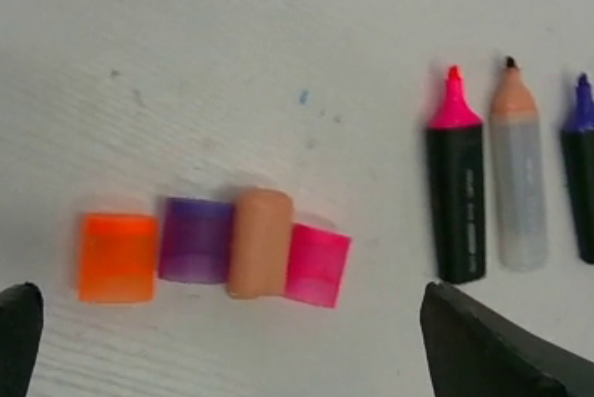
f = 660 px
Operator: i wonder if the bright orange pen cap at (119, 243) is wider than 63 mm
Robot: No
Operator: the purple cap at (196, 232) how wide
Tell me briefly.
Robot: Just about 25 mm.
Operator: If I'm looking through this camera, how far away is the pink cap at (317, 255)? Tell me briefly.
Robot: That's 263 mm.
